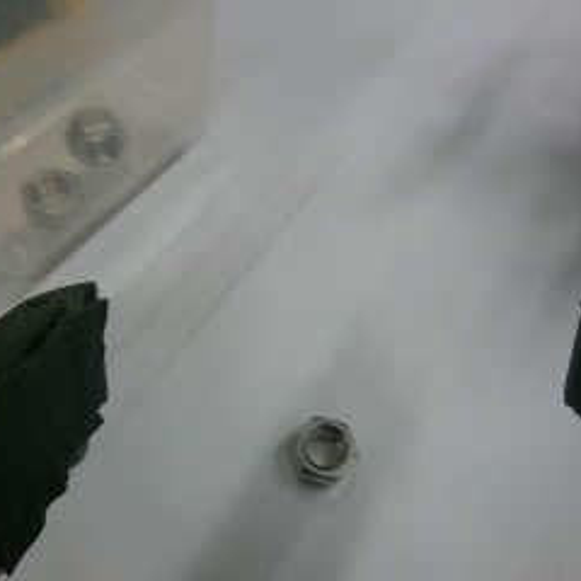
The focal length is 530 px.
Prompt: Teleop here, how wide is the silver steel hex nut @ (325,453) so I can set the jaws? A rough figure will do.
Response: 2 centimeters

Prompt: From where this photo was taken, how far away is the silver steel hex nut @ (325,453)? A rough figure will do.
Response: 18 centimeters

